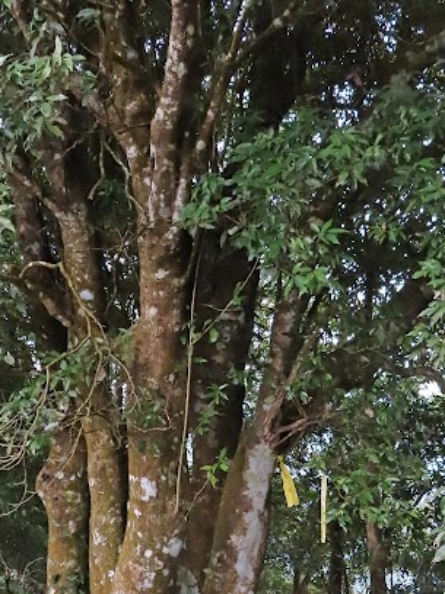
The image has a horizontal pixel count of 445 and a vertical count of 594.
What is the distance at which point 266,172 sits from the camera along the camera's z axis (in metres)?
2.77

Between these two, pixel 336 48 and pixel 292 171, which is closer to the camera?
pixel 292 171

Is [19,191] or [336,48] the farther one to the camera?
[336,48]

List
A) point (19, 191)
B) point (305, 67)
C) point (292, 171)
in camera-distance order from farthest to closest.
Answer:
1. point (305, 67)
2. point (19, 191)
3. point (292, 171)

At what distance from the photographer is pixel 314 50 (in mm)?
3945

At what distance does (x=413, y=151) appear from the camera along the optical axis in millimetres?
2808

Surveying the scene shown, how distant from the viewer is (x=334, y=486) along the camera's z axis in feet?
11.5

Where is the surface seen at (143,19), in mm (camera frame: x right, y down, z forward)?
(-381, -1283, 3401)

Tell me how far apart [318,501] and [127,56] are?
3003 mm

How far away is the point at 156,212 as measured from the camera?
9.86ft

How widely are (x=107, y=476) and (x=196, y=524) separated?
1.87ft

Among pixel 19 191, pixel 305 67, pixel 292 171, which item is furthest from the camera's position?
pixel 305 67

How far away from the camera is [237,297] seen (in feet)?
10.4

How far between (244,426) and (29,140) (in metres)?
1.84

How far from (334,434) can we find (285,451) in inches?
10.8

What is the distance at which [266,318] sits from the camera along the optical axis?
183 inches

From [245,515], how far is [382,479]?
723mm

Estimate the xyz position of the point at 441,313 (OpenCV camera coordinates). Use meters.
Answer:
(0.81, 0.07, 2.58)

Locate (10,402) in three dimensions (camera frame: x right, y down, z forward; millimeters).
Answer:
(-957, 474, 2946)

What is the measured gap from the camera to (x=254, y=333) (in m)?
4.51

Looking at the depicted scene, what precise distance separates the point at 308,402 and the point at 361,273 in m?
0.77

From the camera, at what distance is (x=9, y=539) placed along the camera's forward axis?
172 inches

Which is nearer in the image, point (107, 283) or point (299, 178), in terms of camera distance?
point (299, 178)
